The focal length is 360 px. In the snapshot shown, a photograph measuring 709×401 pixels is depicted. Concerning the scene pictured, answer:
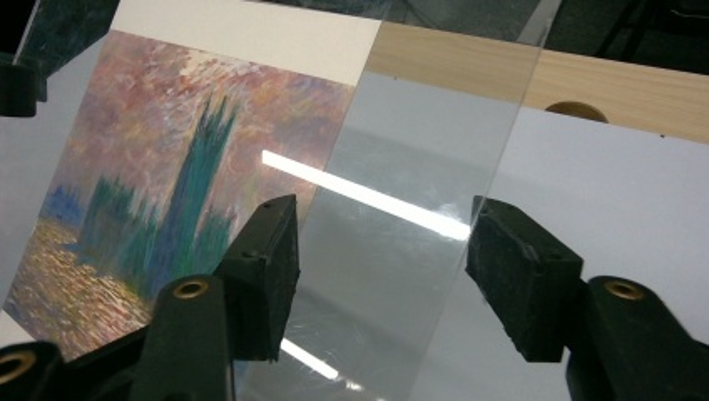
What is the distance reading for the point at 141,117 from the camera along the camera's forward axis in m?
0.190

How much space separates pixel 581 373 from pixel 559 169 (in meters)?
0.207

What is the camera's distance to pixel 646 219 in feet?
0.706

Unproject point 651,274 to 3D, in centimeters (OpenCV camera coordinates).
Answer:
(16.6, 4.1, 20.0)

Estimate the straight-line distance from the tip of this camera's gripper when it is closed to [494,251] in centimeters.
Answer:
3.5

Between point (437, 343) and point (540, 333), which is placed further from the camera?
point (437, 343)

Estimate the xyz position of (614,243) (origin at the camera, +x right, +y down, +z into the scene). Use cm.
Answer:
(15.4, 2.5, 21.2)

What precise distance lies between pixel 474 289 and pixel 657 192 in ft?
0.423

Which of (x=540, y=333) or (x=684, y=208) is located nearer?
(x=540, y=333)

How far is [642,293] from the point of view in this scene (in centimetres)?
6.8

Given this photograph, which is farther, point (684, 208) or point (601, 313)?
point (684, 208)

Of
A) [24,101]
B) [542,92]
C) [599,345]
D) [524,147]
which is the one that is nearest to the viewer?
[599,345]

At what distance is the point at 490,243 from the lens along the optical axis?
8.9cm

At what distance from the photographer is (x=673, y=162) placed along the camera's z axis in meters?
0.228

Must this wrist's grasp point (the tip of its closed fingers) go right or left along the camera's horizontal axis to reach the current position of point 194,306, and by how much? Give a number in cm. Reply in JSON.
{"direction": "left", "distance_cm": 3.7}

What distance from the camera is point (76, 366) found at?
0.059m

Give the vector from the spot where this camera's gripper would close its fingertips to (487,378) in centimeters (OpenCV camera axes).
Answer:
(6.2, 8.5, 7.8)

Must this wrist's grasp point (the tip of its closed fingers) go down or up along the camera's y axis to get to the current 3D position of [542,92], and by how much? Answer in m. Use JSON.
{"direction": "up", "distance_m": 0.101}

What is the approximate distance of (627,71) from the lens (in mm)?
303

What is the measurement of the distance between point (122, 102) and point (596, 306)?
0.221m

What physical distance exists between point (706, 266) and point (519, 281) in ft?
0.648

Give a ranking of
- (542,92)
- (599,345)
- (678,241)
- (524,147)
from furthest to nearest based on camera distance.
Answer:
(542,92) → (524,147) → (678,241) → (599,345)

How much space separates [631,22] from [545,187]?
0.969 m

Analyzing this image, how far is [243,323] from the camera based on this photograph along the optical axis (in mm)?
74

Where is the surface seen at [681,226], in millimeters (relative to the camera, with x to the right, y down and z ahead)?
(191, 15, 209)

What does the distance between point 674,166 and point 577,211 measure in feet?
0.220

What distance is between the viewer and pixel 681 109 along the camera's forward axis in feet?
0.893
